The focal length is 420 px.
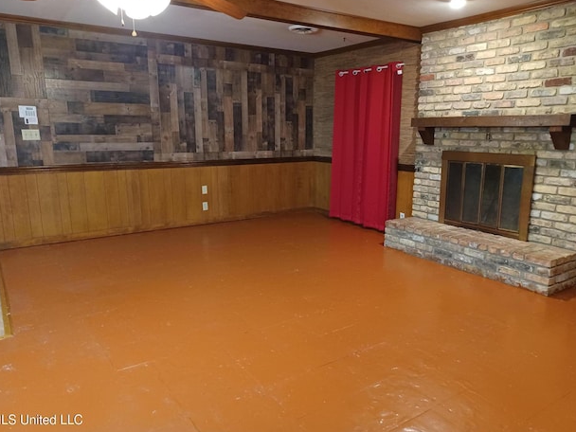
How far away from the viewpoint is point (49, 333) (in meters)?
2.73

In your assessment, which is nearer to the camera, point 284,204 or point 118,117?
point 118,117

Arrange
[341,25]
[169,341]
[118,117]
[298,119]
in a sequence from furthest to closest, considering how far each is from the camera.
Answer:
1. [298,119]
2. [118,117]
3. [341,25]
4. [169,341]

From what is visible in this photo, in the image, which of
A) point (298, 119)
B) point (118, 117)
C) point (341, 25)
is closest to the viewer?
point (341, 25)

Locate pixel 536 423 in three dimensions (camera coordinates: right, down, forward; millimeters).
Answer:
(1123, 938, 1902)

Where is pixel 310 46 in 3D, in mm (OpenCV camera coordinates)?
(304, -2302, 5732)

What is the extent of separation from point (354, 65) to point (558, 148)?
2904 mm

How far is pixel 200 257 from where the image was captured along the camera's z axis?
4.33 metres

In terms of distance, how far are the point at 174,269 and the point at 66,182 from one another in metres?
1.89

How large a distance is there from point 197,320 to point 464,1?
3337 millimetres

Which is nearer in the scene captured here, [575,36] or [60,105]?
[575,36]

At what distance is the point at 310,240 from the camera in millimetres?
4992

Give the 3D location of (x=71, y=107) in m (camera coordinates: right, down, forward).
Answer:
(-2.41, -1.21, 4.73)

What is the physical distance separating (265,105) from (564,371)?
484 centimetres

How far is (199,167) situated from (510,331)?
4139mm

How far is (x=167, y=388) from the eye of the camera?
217 centimetres

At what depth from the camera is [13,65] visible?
4375 mm

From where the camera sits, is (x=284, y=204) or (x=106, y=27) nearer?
(x=106, y=27)

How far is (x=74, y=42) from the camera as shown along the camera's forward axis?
4.64 meters

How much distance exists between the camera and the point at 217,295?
3.36 m

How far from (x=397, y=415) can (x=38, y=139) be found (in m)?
4.51

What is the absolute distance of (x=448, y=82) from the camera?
439cm

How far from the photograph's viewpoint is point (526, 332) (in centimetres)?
276
